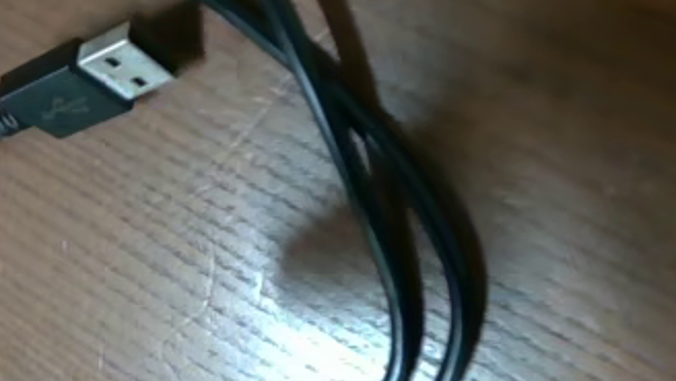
### Find the depth of point (301,95). Round it. Reply in plain English.
Estimated at 0.12 metres.

### Guess how far point (112,33) is from the lens. Round it. Reply in plain English.
About 0.12 metres from the camera.

### I'd like the distance from the camera to point (5,379). Round it. Reply in plain English.
Maybe 0.16 metres.

### Point (85,157) closer than point (388,124)? Answer yes or no.
No

### So how far away from us is point (491,38) in this picture? Round it. Reply in plain English.
The camera is 0.10 metres from point (491,38).

### What's the z-distance of point (376,316) from the camera? Round it. Reply in plain English.
Roughly 0.12 metres from the viewpoint.

### What is the Euclidean distance between point (85,157) and point (376,316)? Round it. Reply in plain English.
Straight line: 0.07 metres.

